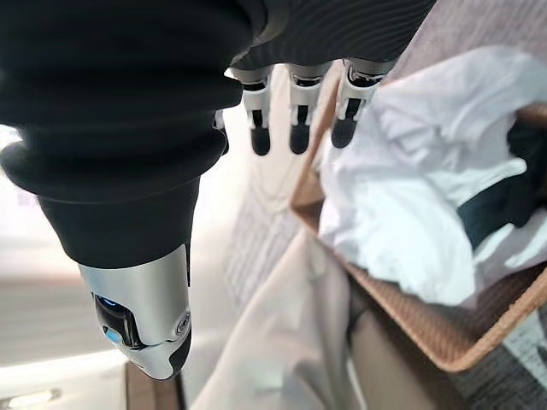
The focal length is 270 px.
The depth of the surface at (244, 350) is 44.2cm.
The surface at (183, 293) is at a depth of 7.8cm.
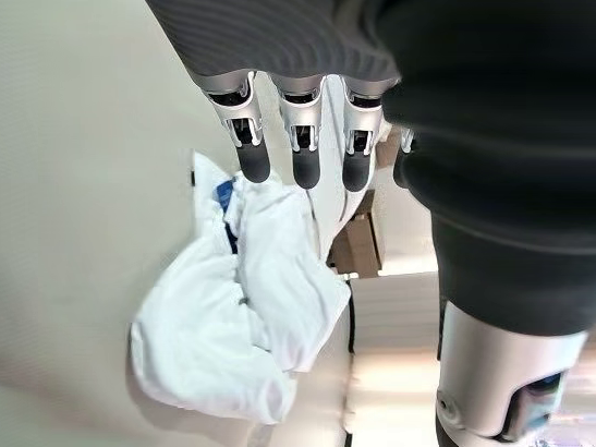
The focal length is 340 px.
The depth of the surface at (465, 76) is 4.7cm.
The surface at (41, 264) is at a depth of 26.3cm.
